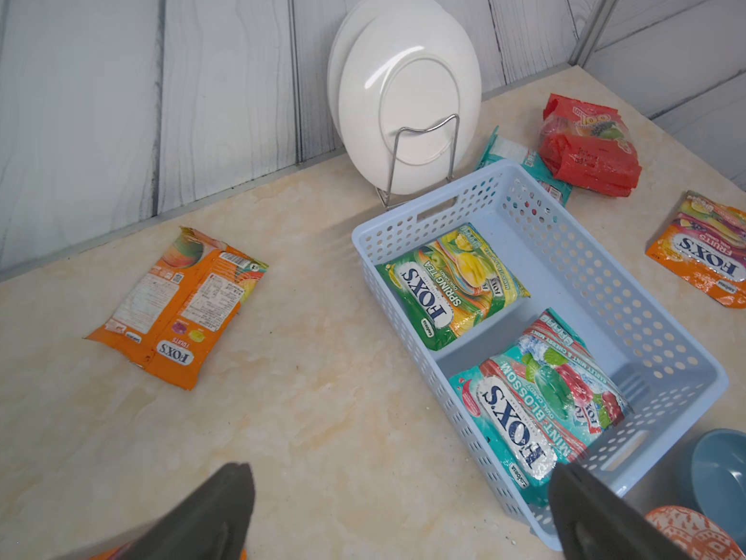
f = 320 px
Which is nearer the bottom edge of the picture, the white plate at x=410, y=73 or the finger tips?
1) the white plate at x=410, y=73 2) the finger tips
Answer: 2
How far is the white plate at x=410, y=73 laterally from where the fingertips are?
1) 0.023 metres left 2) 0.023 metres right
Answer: 2
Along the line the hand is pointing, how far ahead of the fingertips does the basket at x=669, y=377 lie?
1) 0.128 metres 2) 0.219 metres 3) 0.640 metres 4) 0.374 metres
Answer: 2
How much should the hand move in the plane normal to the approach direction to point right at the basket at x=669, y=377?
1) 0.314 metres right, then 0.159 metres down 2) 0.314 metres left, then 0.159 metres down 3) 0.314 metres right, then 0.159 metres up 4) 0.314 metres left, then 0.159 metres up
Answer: 1
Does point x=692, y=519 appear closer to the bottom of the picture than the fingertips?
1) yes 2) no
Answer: 1
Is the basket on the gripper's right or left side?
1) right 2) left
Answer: 1
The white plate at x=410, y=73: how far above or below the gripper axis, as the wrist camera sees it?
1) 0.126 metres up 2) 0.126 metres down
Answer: 1
